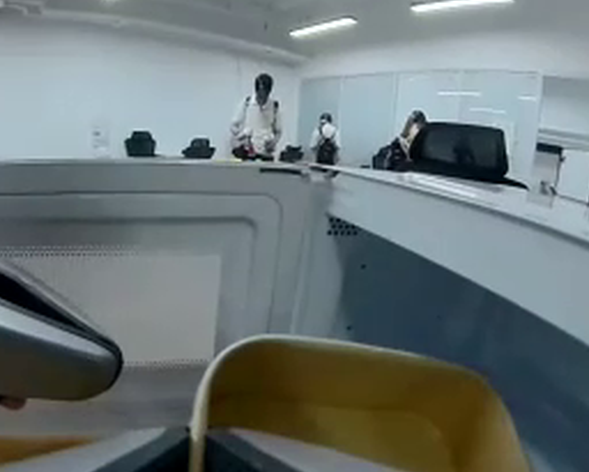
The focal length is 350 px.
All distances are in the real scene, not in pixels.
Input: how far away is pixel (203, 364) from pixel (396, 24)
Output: Straight line: 18.7 ft.
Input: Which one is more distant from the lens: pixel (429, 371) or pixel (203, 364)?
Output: Pixel (203, 364).
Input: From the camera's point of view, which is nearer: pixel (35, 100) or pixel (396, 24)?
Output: Pixel (35, 100) is in front.
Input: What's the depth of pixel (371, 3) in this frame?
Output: Close to 15.9 ft.
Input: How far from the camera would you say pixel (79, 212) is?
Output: Pixel (79, 212) sits about 0.6 ft away.
